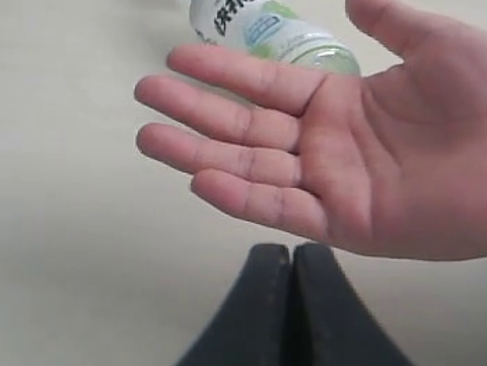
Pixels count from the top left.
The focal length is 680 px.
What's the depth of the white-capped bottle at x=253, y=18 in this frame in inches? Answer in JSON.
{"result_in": 16.8}

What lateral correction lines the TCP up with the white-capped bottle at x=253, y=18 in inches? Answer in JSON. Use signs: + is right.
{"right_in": -0.7}

